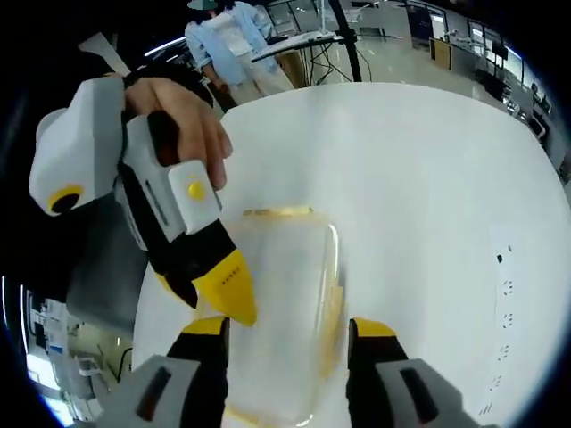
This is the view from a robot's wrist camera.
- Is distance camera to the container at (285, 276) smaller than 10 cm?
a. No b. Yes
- a
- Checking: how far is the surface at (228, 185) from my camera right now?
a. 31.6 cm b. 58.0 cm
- a
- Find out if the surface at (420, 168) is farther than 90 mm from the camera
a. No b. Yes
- b
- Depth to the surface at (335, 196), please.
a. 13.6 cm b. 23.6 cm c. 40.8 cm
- b
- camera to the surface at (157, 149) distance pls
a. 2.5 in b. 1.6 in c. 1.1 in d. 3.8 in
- a
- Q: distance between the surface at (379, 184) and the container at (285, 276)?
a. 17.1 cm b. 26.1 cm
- a
